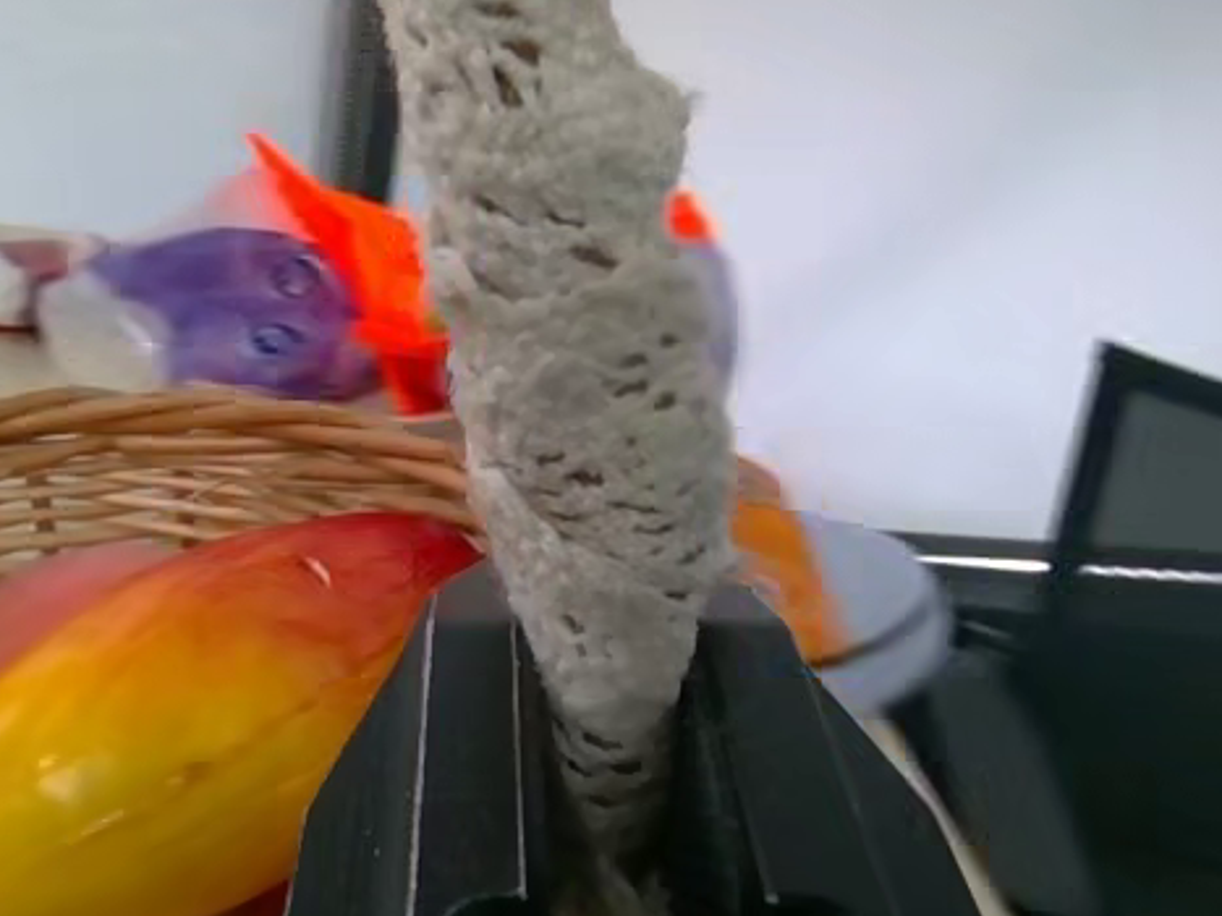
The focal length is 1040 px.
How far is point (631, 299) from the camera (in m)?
0.063
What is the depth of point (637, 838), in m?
0.072
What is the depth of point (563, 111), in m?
0.062
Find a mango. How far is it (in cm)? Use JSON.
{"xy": [116, 794], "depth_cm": 12.6}
